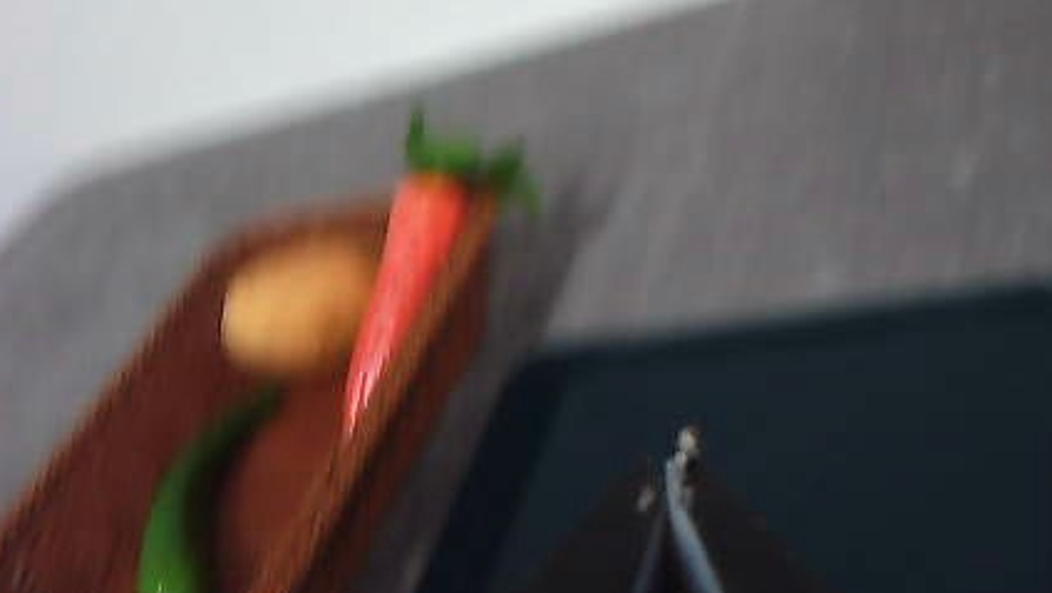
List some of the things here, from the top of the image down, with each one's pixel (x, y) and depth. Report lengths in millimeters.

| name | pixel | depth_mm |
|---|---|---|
| red carrot | [430, 207] | 537 |
| yellow potato | [296, 308] | 550 |

